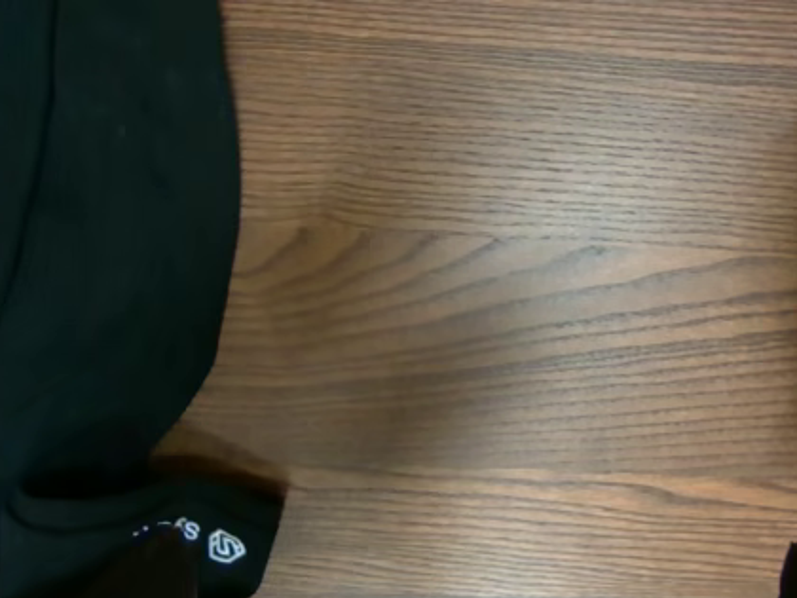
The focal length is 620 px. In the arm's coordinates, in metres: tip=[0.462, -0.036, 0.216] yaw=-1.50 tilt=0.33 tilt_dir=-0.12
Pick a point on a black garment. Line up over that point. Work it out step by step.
Black garment: pixel (61, 173)
Spot straight below the gripper: (461, 350)
Error right in the image: about -0.185 m
Error up in the image: about 0.083 m
Image right, in the arm's axes = (cos(yaw), sin(yaw)) = (cos(-1.50), sin(-1.50)) = (0.071, -0.997)
Image up, in the arm's axes = (-sin(yaw), cos(yaw)) = (0.997, 0.071)
Move = error right * image right + error up * image up = -0.185 * (0.071, -0.997) + 0.083 * (0.997, 0.071) = (0.070, 0.190) m
New position = tip + move = (0.462, -0.036) + (0.070, 0.190) = (0.532, 0.154) m
Length of the move = sqrt(0.070^2 + 0.190^2) = 0.202 m
Already lined up (within 0.02 m)? 0.202 >= 0.02, so no
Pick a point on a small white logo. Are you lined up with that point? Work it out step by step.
Small white logo: pixel (226, 549)
Spot straight below the gripper: (461, 350)
Error right in the image: about -0.118 m
Error up in the image: about -0.100 m
Image right, in the arm's axes = (cos(yaw), sin(yaw)) = (cos(-1.50), sin(-1.50)) = (0.071, -0.997)
Image up, in the arm's axes = (-sin(yaw), cos(yaw)) = (0.997, 0.071)
Move = error right * image right + error up * image up = -0.118 * (0.071, -0.997) + (-0.100) * (0.997, 0.071) = (-0.108, 0.111) m
New position = tip + move = (0.462, -0.036) + (-0.108, 0.111) = (0.354, 0.075) m
Length of the move = sqrt((-0.108)^2 + 0.111^2) = 0.155 m
Lined up (within 0.02 m)? 0.155 >= 0.02, so no
